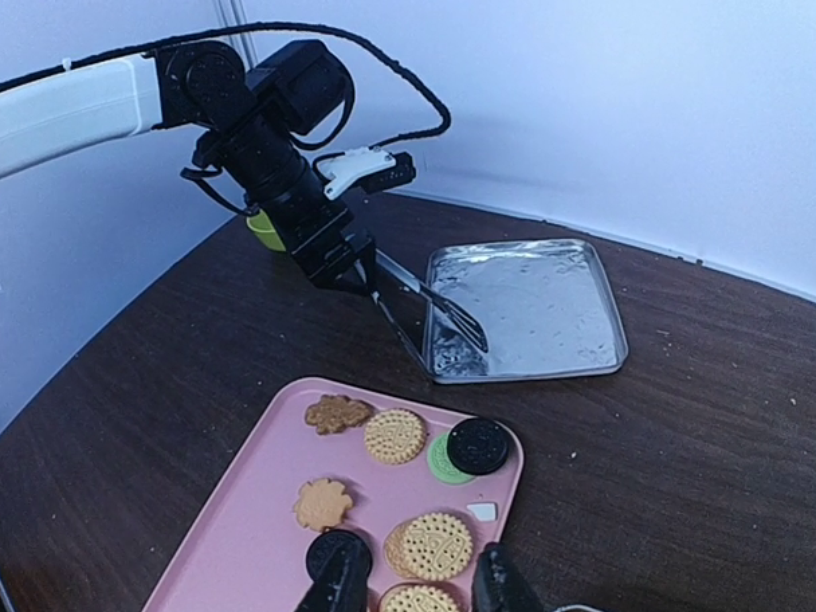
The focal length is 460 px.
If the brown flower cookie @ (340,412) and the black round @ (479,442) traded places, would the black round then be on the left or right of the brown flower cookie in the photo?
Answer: Left
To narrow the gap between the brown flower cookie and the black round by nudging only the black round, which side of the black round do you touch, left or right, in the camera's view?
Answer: Right
